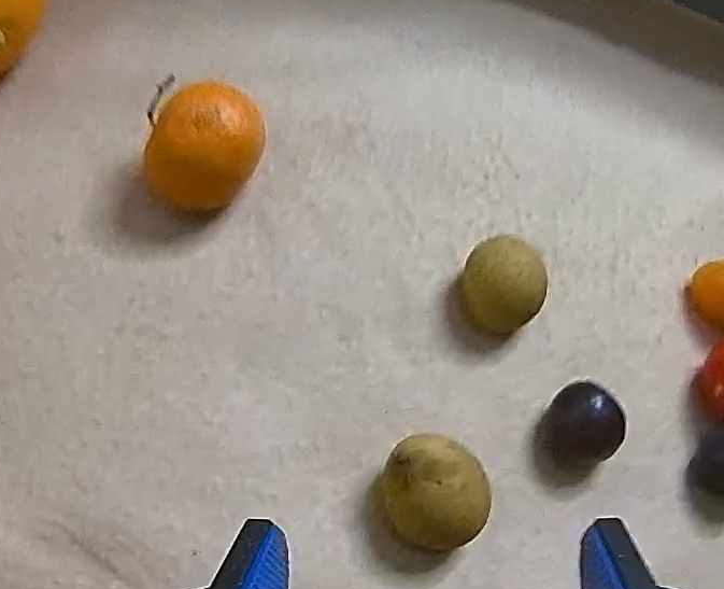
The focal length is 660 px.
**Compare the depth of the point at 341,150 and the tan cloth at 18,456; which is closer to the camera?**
The tan cloth at 18,456

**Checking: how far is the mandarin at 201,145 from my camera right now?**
6.8 in

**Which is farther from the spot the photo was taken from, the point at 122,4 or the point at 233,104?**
The point at 122,4

